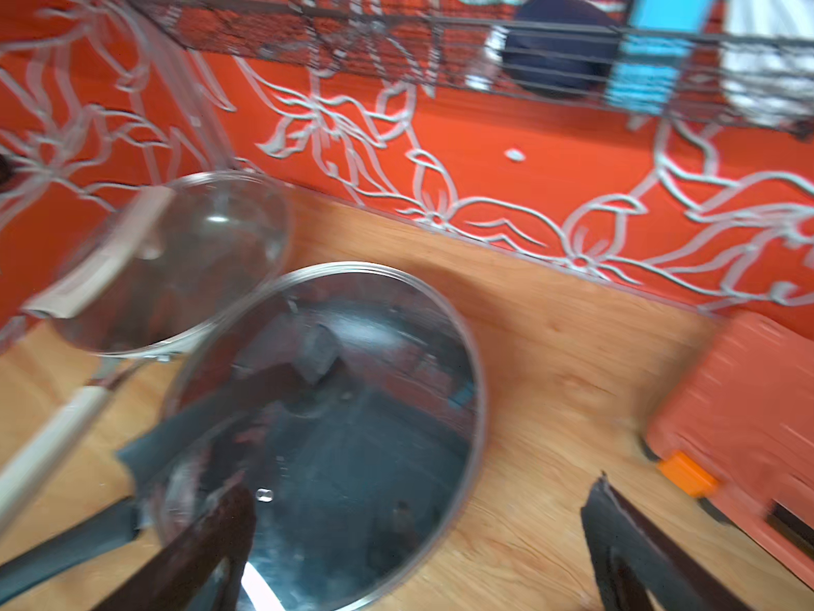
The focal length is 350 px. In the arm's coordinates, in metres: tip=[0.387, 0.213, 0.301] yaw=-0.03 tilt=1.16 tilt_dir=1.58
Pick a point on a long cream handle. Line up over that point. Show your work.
Long cream handle: at (24, 478)
Where the gripper would land: (450, 582)
Offset right in the image ≈ -0.351 m
Offset up in the image ≈ 0.056 m
Image right, in the arm's axes = (cos(yaw), sin(yaw)) = (cos(-0.03), sin(-0.03)) = (1.000, -0.030)
Image up, in the arm's axes = (-sin(yaw), cos(yaw)) = (0.030, 1.000)
Move = offset right · image right + offset up · image up = -0.351 · (1.000, -0.030) + 0.056 · (0.030, 1.000) = (-0.349, 0.067) m
Target = tip + move = (0.387, 0.213) + (-0.349, 0.067) = (0.038, 0.280) m
Distance to move = √((-0.349)² + 0.067²) = 0.355 m
Lined up already (within 0.02 m)? 0.355 ≥ 0.02, so no
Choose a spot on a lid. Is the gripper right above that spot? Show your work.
Lid: at (356, 461)
Where the gripper would land: (450, 582)
Offset right in the image ≈ -0.073 m
Offset up in the image ≈ 0.070 m
Image right, in the arm's axes = (cos(yaw), sin(yaw)) = (cos(-0.03), sin(-0.03)) = (1.000, -0.030)
Image up, in the arm's axes = (-sin(yaw), cos(yaw)) = (0.030, 1.000)
Move = offset right · image right + offset up · image up = -0.073 · (1.000, -0.030) + 0.070 · (0.030, 1.000) = (-0.071, 0.072) m
Target = tip + move = (0.387, 0.213) + (-0.071, 0.072) = (0.316, 0.285) m
Distance to move = √((-0.071)² + 0.072²) = 0.101 m
Lined up (within 0.02 m)? 0.101 ≥ 0.02, so no
